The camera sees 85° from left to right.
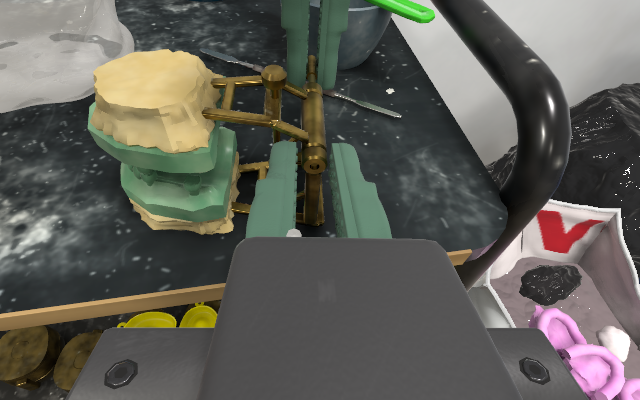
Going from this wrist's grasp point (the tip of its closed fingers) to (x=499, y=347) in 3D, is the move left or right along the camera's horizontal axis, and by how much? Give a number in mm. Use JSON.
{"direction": "right", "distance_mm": 35}

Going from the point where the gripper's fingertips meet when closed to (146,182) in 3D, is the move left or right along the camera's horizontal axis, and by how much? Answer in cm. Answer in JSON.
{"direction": "left", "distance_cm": 8.6}

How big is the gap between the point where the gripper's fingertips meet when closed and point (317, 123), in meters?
0.02

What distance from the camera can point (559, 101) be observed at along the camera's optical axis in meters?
0.19

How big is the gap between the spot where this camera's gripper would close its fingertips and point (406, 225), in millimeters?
79

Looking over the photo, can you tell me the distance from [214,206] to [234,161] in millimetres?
45

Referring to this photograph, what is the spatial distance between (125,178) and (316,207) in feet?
0.34

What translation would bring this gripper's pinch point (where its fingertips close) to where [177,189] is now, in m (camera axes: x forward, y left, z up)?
(0.013, 0.071, -0.015)

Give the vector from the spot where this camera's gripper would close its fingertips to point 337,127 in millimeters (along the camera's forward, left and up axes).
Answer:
(95, -16, 34)

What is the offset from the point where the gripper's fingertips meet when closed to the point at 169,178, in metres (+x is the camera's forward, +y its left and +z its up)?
(0.026, 0.081, -0.008)

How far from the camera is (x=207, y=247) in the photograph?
19.4 cm

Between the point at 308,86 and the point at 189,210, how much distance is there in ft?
0.30

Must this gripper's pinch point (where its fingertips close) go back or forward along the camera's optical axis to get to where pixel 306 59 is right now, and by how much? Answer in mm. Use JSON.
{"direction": "forward", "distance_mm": 32}

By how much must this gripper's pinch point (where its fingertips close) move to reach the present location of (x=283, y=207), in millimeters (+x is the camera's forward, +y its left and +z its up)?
(-52, 9, -23)

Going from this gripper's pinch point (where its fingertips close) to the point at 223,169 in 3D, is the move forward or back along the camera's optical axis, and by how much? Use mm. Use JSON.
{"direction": "forward", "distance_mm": 38}

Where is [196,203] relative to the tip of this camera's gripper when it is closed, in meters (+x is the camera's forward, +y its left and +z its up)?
(0.014, 0.061, -0.022)

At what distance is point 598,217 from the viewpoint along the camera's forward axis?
455 millimetres

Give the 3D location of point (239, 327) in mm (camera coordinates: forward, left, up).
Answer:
(37, 9, -14)

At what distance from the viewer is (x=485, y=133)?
3.784 ft

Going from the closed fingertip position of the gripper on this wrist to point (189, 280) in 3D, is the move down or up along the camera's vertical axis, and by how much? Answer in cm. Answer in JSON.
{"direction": "down", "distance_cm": 6.2}
